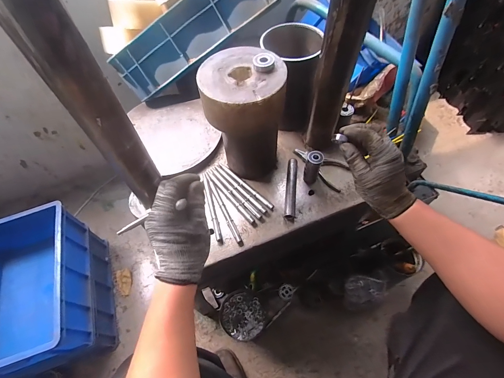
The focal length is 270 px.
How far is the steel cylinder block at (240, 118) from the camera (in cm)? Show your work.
Opposite edges: (244, 46), (245, 179)
True span ~ 25.9 cm
Apparent span = sqrt((245 - 244)**2 + (179 - 46)**2) = 133 px
Distance = focal length * true span / apparent span = 270 * 25.9 / 133 = 52.6 cm
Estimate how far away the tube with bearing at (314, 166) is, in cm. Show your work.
Opposite edges: (316, 150), (309, 186)
True span ~ 7.4 cm
Apparent span = sqrt((316 - 309)**2 + (186 - 150)**2) = 37 px
Distance = focal length * true span / apparent span = 270 * 7.4 / 37 = 54.0 cm
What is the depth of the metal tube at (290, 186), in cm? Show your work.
Opposite edges: (291, 158), (289, 221)
True span ~ 13.3 cm
Apparent span = sqrt((291 - 289)**2 + (221 - 158)**2) = 63 px
Distance = focal length * true span / apparent span = 270 * 13.3 / 63 = 57.0 cm
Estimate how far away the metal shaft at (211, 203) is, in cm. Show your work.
Opposite edges: (203, 172), (220, 244)
True span ~ 15.5 cm
Apparent span = sqrt((220 - 203)**2 + (244 - 172)**2) = 74 px
Distance = focal length * true span / apparent span = 270 * 15.5 / 74 = 56.6 cm
